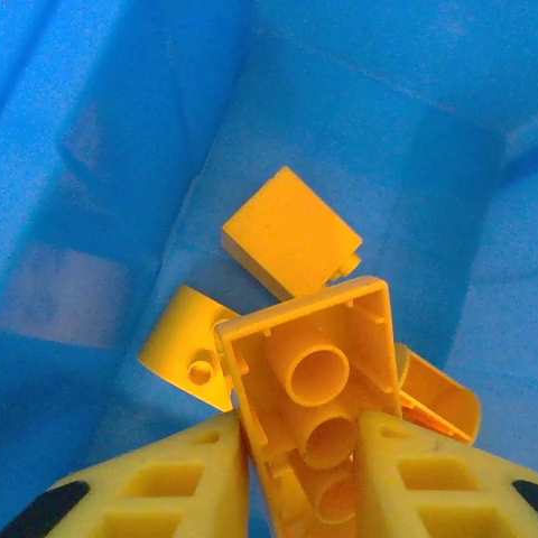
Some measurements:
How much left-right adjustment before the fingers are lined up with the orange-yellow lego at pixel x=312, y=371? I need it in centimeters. right by 0.2 cm
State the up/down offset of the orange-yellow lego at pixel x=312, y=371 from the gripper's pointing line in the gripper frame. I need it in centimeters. up by 1.8 cm
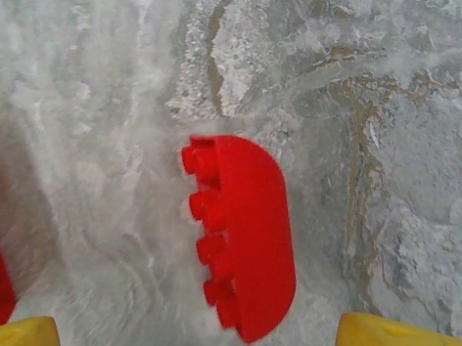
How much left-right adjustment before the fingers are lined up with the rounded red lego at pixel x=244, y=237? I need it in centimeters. right by 1.3 cm
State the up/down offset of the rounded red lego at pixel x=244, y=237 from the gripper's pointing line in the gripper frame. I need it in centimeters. up by 1.3 cm
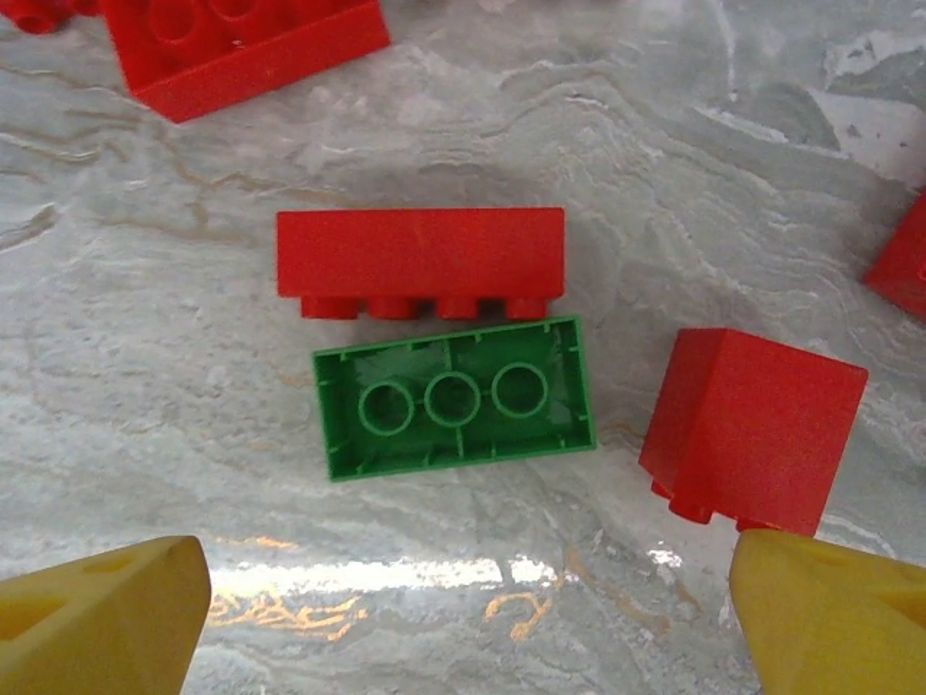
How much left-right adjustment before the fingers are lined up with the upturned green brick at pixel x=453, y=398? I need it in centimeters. left by 0.4 cm
